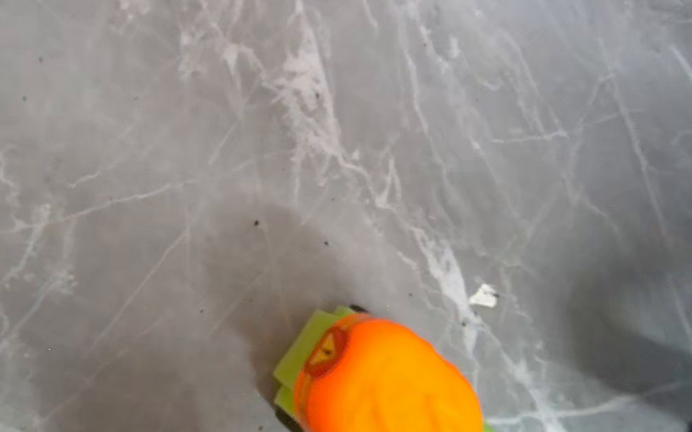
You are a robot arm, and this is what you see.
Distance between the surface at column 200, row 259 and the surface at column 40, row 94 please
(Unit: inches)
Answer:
2.0
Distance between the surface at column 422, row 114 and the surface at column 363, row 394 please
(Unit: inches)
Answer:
2.9
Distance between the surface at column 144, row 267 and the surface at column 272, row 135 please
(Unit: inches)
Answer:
1.7
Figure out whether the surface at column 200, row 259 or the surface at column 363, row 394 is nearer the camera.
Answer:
surface at column 363, row 394
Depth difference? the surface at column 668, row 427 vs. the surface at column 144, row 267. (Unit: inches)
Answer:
2.2
